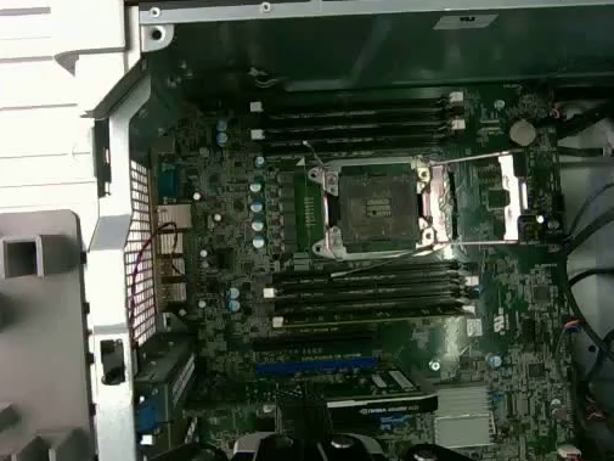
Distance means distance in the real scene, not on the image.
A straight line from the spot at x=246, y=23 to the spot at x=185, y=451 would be 0.183 m long.
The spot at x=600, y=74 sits 0.379 m from the camera.
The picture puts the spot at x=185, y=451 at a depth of 0.101 m.
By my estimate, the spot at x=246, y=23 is 0.217 m from the camera.
